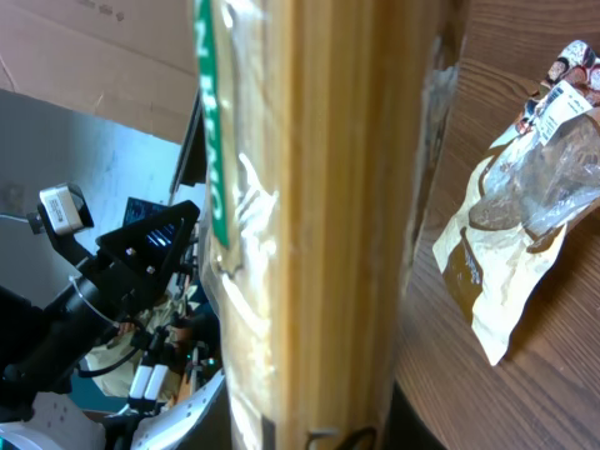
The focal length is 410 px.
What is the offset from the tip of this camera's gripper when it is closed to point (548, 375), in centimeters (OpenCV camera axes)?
(17.7, 7.4, 19.1)

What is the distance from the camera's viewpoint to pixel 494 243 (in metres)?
0.317

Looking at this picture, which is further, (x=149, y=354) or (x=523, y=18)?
(x=149, y=354)

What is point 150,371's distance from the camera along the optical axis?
183.3cm

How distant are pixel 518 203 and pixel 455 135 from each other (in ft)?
0.534

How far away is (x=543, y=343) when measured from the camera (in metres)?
0.296

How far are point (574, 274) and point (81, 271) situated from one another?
1.263ft

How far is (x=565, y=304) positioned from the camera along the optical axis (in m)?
0.287

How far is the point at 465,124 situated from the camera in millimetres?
446

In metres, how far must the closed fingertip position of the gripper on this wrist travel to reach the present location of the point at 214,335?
1.909

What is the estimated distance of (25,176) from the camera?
144.98 inches

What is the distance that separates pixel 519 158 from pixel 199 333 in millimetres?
1757

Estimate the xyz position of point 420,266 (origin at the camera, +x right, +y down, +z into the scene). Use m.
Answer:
(0.137, 0.048, 0.459)

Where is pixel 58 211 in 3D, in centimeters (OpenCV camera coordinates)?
(-21.0, -1.1, 35.4)

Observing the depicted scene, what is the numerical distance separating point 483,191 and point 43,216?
390 mm

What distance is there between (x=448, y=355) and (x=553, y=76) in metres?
0.261

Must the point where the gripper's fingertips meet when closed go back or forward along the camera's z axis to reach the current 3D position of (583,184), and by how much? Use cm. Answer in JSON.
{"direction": "forward", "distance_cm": 16.5}

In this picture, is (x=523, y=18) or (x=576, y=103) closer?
(x=576, y=103)

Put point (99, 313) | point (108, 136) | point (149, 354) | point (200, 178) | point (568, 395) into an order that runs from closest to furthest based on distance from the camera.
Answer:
point (568, 395)
point (99, 313)
point (200, 178)
point (149, 354)
point (108, 136)

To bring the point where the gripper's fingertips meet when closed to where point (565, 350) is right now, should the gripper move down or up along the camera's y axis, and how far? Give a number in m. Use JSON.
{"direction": "down", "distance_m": 0.054}

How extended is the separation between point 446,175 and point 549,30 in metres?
0.165

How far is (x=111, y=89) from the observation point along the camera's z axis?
0.810m

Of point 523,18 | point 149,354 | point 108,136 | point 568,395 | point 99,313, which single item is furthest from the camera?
point 108,136

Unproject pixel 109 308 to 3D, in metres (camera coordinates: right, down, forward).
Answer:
(-0.163, 0.071, 0.350)

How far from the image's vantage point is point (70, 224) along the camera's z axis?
0.356 metres

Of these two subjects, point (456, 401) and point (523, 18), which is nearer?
point (456, 401)

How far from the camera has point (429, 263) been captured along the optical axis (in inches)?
17.47
